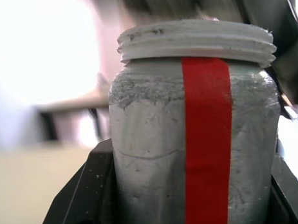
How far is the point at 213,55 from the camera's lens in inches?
2.42

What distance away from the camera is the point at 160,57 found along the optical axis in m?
0.06

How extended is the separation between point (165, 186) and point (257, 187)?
0.074ft

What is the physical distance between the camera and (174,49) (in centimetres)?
6.1

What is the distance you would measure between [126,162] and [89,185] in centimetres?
1.2

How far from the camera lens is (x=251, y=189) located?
0.194 ft

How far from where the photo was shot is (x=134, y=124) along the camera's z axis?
0.06m

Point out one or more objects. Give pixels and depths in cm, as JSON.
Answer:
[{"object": "open jar", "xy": [194, 160], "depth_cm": 5.7}]

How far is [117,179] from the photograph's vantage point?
0.07 m

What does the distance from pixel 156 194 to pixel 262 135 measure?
0.096 feet

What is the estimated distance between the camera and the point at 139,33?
64 millimetres

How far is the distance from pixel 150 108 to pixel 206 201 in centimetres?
2.5

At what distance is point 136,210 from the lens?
0.210ft

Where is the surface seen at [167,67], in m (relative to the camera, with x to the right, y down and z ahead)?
(0.004, -0.011, 0.061)

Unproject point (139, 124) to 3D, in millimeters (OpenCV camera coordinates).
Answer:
(-2, 3, 60)
